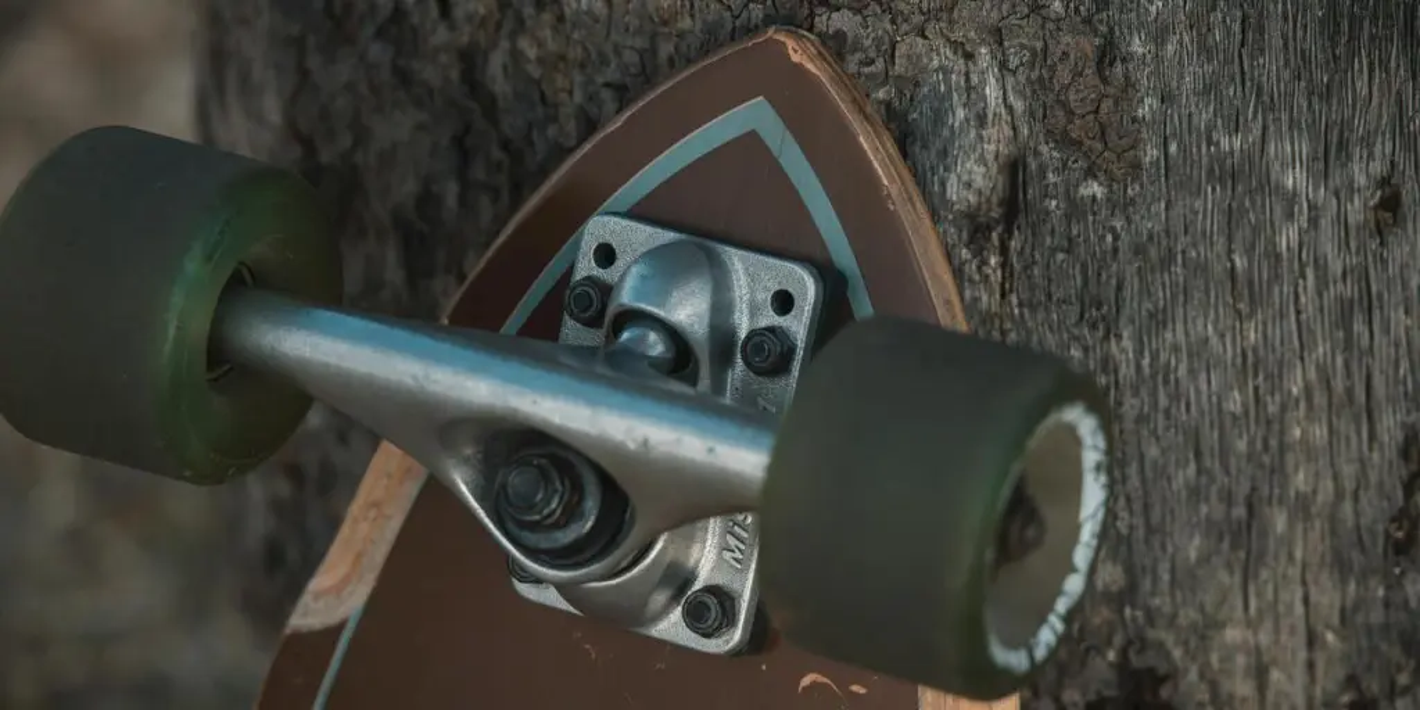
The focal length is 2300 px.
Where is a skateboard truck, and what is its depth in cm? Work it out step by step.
Pixel: (580, 416)
Opposite edges: (214, 340), (767, 455)
Size in pixels = sqrt((767 - 214)**2 + (455 - 340)**2) = 565 px
Real size ~ 10.8 cm
Distance = focal length * real size / size in pixels = 2300 * 10.8 / 565 = 44.0 cm
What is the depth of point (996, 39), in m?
0.500
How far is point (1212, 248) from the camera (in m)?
0.508
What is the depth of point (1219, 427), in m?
0.520
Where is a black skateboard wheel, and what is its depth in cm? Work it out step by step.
Pixel: (933, 506)
Opposite edges: (904, 676), (961, 336)
Size in pixels = sqrt((961 - 904)**2 + (676 - 336)**2) = 345 px
Real size ~ 5.7 cm
Distance = focal length * real size / size in pixels = 2300 * 5.7 / 345 = 38.0 cm
